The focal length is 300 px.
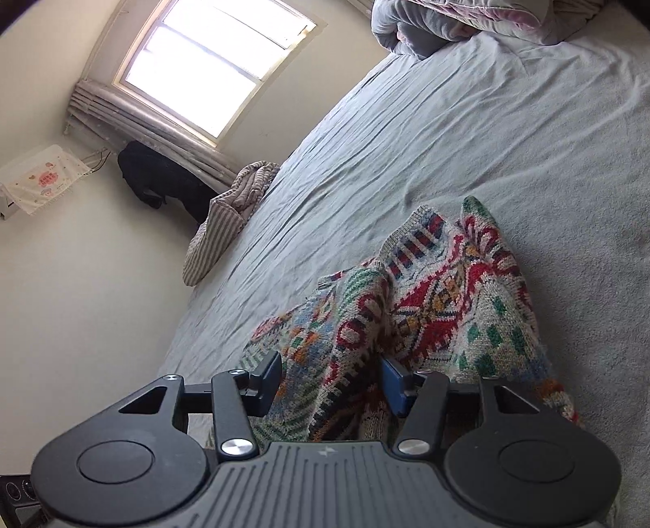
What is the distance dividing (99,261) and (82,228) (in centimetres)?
32.5

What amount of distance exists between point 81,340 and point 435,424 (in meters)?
1.95

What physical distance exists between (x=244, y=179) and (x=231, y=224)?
0.989ft

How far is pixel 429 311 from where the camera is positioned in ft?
0.52

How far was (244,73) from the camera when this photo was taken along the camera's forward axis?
192.7 cm

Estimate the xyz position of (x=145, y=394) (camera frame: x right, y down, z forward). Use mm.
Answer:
(-52, 31, 70)

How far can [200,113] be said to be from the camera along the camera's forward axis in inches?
84.64

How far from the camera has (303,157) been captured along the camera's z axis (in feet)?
3.21

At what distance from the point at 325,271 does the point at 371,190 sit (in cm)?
12.4

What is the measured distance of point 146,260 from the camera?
1.97m

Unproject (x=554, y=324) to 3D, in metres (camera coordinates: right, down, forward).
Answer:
(0.107, 0.018, 0.113)

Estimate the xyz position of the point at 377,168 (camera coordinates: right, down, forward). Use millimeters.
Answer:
(70, -170, 409)

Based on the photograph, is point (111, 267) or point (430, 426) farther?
point (111, 267)

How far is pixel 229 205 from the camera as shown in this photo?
3.843 ft

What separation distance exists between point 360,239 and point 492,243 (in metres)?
0.21

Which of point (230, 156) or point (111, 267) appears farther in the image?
point (230, 156)

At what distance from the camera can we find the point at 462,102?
0.984 feet

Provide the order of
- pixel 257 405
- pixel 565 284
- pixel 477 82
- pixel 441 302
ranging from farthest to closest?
pixel 477 82
pixel 441 302
pixel 565 284
pixel 257 405

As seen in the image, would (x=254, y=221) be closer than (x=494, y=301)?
No

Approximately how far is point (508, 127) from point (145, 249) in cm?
239.3

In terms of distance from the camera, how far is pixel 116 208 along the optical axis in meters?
1.96

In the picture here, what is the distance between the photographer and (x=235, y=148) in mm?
2268

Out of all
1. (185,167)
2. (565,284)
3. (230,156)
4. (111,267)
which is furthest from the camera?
(230,156)
